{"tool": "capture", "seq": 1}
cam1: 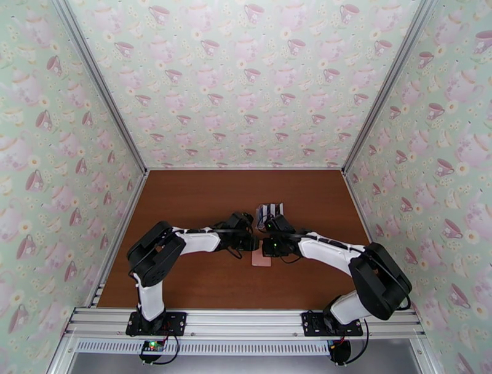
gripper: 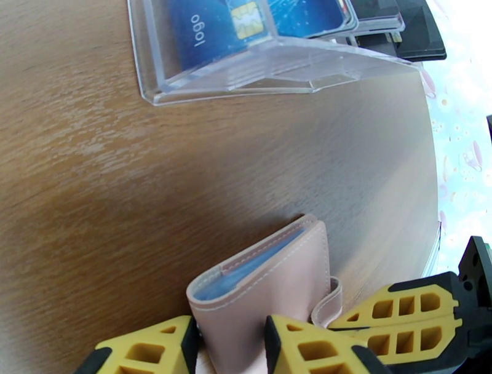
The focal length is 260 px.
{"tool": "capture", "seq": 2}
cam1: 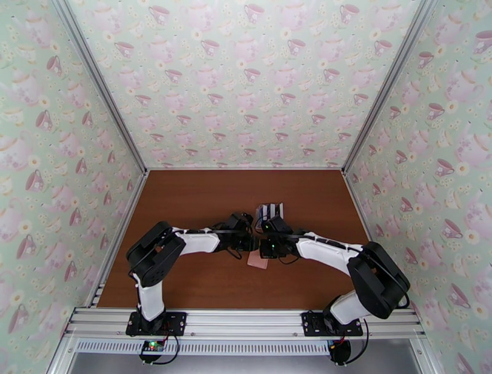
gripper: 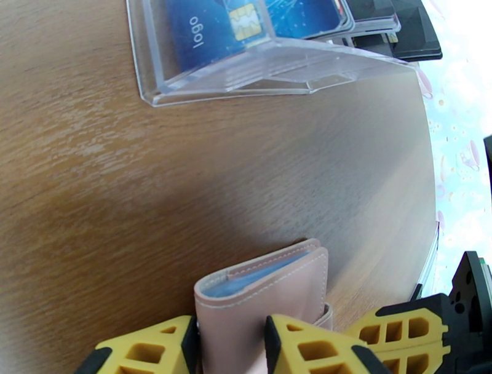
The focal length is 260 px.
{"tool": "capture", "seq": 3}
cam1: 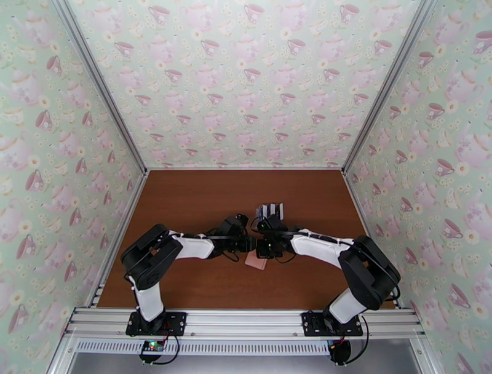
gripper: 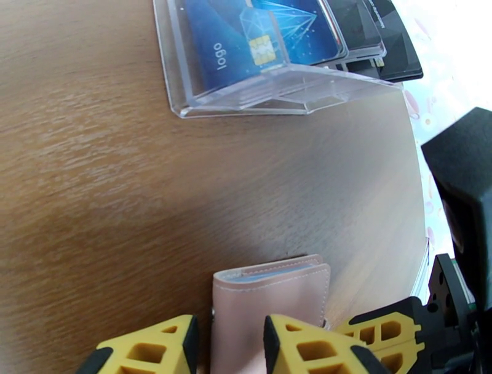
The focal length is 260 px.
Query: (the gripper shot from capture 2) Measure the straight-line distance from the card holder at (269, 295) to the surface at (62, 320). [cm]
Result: approximately 7.3 centimeters
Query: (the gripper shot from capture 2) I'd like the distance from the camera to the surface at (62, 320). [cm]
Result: approximately 6.1 centimeters
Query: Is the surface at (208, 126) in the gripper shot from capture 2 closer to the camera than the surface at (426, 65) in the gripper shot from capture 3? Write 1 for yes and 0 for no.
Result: 1
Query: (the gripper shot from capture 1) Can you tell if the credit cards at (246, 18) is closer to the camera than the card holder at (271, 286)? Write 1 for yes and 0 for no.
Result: 1
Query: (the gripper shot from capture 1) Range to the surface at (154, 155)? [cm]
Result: approximately 8.0 centimeters
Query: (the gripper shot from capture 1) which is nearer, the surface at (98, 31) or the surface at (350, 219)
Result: the surface at (98, 31)
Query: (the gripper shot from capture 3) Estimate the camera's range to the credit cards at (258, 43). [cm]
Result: approximately 7.6 centimeters
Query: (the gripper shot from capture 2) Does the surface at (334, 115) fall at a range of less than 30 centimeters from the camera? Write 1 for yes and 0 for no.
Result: 1
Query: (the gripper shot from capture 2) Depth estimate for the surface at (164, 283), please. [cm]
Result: approximately 8.3 centimeters
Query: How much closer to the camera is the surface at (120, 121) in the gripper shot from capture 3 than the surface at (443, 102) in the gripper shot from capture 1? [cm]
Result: 27.8 centimeters
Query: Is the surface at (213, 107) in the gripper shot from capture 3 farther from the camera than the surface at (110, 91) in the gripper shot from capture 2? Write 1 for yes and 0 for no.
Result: 1
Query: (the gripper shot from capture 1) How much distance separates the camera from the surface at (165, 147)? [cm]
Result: approximately 8.2 centimeters
